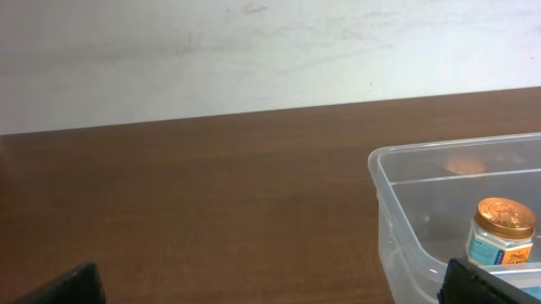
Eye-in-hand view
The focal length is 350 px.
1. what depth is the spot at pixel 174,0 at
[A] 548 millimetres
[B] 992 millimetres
[A]
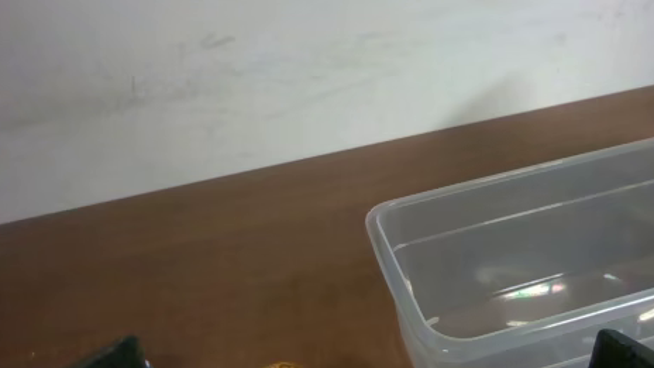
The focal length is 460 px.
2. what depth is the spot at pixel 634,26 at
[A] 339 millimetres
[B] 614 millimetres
[B]
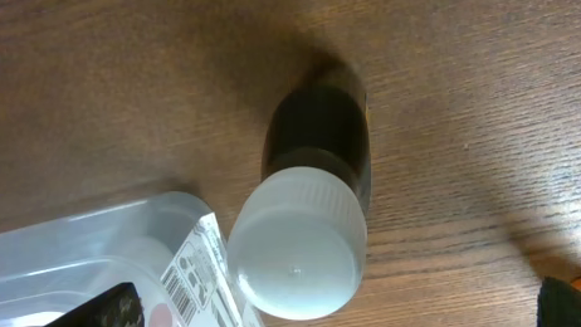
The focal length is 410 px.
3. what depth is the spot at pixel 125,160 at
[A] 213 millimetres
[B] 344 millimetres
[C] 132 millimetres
[A]
